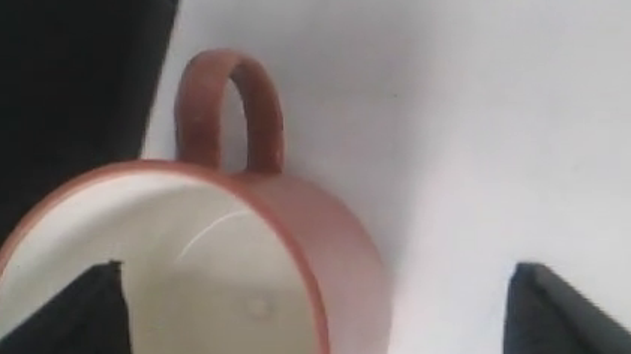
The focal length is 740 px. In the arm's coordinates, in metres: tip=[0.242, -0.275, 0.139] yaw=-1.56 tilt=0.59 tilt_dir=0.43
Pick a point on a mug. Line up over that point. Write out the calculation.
Mug: pixel (346, 275)
Where the gripper would land: (410, 285)
Gap right in the picture ≈ -0.008 m
Gap up in the picture ≈ 0.005 m
Picture right, in the arm's axes = (cos(yaw), sin(yaw)) = (cos(-1.56), sin(-1.56)) = (0.011, -1.000)
Picture up, in the arm's axes = (-sin(yaw), cos(yaw)) = (1.000, 0.011)
Move = gap right · picture right + gap up · picture up = -0.008 · (0.011, -1.000) + 0.005 · (1.000, 0.011) = (0.005, 0.008) m
New position = tip + move = (0.242, -0.275) + (0.005, 0.008) = (0.247, -0.267) m
Distance to move = √(0.005² + 0.008²) = 0.009 m
Lined up already (within 0.02 m)? 0.009 < 0.02, so yes
